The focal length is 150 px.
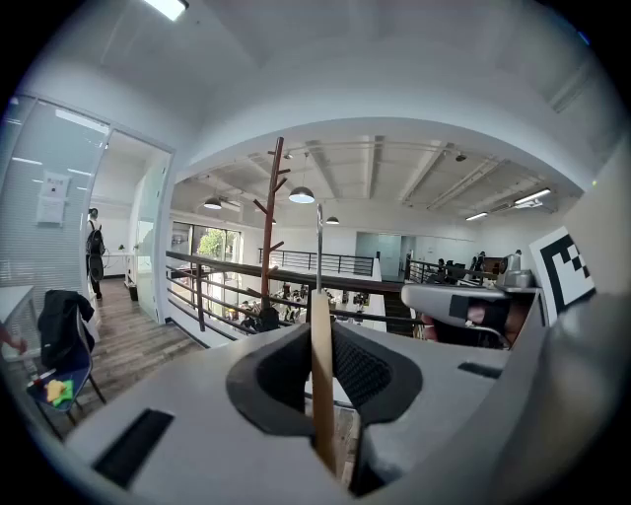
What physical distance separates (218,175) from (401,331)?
8061mm

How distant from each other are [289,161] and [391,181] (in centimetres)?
361.7

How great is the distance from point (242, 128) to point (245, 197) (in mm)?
5282

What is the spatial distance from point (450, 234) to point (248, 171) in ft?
27.933

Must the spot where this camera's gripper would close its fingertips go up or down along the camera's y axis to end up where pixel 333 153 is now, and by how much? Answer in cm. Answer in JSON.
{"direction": "up", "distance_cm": 274.1}

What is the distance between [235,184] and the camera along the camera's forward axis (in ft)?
16.109

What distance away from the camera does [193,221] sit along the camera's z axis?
4555mm

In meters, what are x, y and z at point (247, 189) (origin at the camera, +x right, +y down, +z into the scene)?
(-2.772, -2.518, 5.465)

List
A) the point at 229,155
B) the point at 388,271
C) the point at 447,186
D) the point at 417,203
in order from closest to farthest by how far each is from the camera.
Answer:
1. the point at 229,155
2. the point at 447,186
3. the point at 417,203
4. the point at 388,271

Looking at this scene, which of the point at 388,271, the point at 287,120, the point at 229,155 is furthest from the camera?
the point at 388,271

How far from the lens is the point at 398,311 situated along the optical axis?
477.3 cm

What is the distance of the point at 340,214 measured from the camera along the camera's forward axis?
6.838 m

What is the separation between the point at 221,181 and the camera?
455.3 centimetres

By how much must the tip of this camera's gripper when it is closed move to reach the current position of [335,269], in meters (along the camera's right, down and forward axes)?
(0.907, 0.798, 6.871)

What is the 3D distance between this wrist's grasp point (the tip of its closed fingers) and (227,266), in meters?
1.471

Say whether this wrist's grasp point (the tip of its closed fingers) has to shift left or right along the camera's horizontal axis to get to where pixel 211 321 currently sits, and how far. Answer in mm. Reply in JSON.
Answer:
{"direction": "left", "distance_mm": 1343}

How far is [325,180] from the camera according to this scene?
4849 mm

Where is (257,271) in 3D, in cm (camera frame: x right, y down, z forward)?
(-48.5, 16.5, 117.9)

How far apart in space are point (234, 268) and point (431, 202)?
7.251 meters

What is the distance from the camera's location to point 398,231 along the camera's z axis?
6.179 m

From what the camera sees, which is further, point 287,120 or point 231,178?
point 231,178

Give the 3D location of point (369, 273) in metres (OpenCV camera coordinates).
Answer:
(2.426, 1.006, 6.580)

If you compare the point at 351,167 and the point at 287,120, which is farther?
the point at 351,167

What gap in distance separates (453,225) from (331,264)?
6.044m

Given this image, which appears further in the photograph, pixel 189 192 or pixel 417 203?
pixel 417 203

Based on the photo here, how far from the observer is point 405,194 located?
5.089m

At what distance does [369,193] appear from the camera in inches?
227.67
